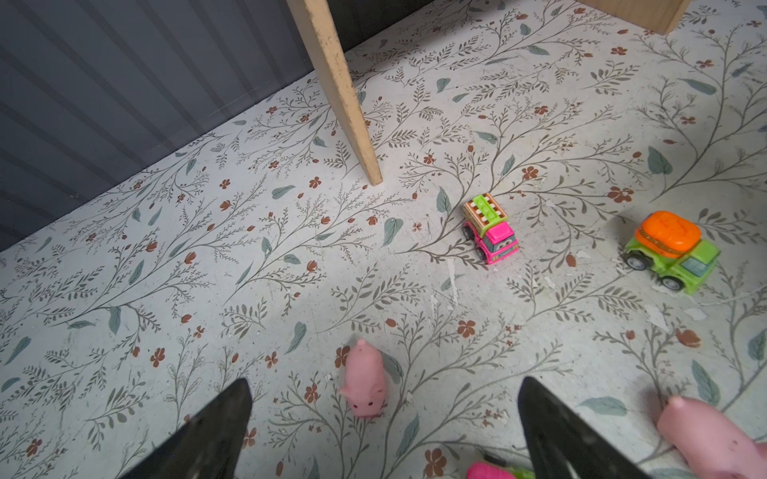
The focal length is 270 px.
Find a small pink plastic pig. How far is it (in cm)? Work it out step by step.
Location: (363, 390)
Endpoints: (345, 374), (386, 384)
Apparent size = √((386 − 345)² + (384 − 374)²) = 42 px
Actual size ≈ 3.1 cm
Distance = focal length × actual size ÷ apparent size = 270 × 3.1 ÷ 42 = 19.9 cm
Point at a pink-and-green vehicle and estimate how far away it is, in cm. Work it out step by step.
Location: (485, 226)
Endpoints: (470, 200), (505, 257)
Apparent size = √((505 − 470)² + (257 − 200)²) = 67 px
Actual size ≈ 5.4 cm
Distance = focal length × actual size ÷ apparent size = 270 × 5.4 ÷ 67 = 21.8 cm
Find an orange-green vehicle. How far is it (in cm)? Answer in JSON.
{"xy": [667, 246], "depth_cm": 18.4}
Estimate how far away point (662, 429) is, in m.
0.158
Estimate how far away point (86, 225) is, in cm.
40.6
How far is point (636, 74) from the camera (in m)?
0.302
